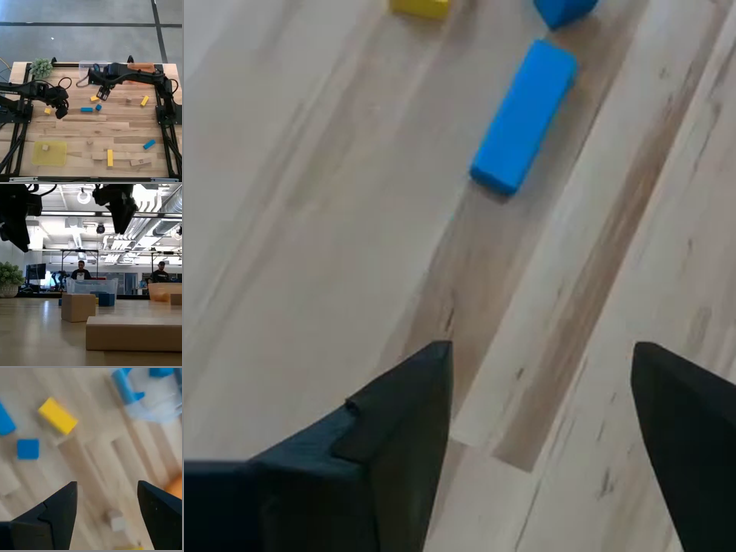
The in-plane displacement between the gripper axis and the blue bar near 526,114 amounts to 0.1cm left and 4.9cm up.
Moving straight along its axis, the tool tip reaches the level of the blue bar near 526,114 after 15.3cm.
